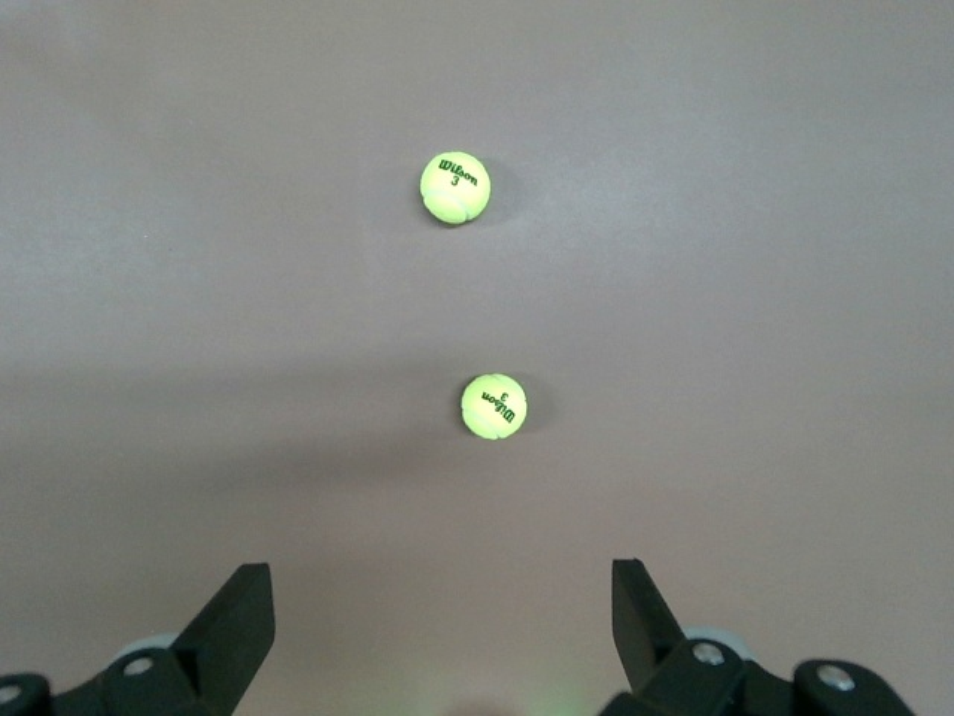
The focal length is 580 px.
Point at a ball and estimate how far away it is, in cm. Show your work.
Pixel: (455, 179)
Opposite edges: (455, 152), (455, 224)
Size in pixels = 224 − 152 = 72 px
True size ≈ 6.7 cm
Depth = focal length × true size / size in pixels = 580 × 6.7 / 72 = 54.0 cm
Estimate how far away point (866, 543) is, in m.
0.671
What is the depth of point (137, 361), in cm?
63.9
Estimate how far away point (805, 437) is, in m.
0.652
